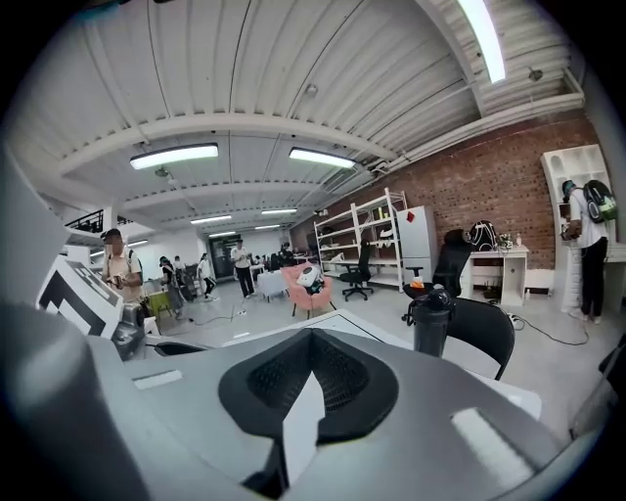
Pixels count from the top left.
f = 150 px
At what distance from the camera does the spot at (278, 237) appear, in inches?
~235.5 inches
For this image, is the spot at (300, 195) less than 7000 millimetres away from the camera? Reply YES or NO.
YES
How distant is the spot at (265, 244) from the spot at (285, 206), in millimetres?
~1657 millimetres
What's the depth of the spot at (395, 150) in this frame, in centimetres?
~248.6 centimetres
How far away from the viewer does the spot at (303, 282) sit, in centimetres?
~228.1 centimetres
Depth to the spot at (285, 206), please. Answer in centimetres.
~528.5 centimetres
